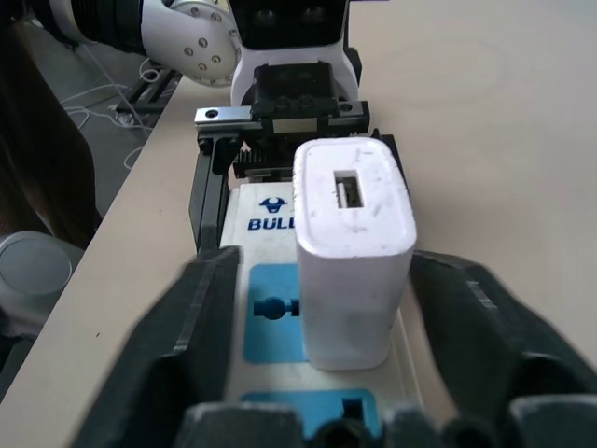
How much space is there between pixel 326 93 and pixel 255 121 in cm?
3.3

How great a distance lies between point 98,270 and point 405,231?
6.03 inches

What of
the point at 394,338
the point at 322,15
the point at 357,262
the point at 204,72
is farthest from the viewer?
the point at 204,72

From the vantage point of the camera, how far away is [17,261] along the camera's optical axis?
0.323m

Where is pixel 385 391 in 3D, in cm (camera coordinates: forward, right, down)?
(9.3, 2.3, 4.3)

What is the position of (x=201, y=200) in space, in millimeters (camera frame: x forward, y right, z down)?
(152, -38, -10)

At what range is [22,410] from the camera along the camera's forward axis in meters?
0.127

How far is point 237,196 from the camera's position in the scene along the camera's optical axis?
6.02 inches

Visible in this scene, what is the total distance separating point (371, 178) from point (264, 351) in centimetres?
5.4

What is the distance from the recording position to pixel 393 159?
9.9cm

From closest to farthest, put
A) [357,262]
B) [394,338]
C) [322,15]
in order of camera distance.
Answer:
1. [357,262]
2. [394,338]
3. [322,15]

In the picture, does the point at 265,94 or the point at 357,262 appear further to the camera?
the point at 265,94

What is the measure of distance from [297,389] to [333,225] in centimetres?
4.4

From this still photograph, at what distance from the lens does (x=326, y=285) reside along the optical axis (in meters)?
0.082

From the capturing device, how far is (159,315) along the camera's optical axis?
0.066 metres

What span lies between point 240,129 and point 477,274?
0.117m

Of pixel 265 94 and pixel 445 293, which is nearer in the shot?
pixel 445 293

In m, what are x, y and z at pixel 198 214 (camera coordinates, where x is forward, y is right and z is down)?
(0.147, -0.038, -0.004)

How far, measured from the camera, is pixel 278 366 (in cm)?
9.8

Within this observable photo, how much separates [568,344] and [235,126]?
0.451ft

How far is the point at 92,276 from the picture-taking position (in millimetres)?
173

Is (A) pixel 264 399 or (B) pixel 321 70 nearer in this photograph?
(A) pixel 264 399

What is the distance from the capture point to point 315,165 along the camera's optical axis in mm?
96
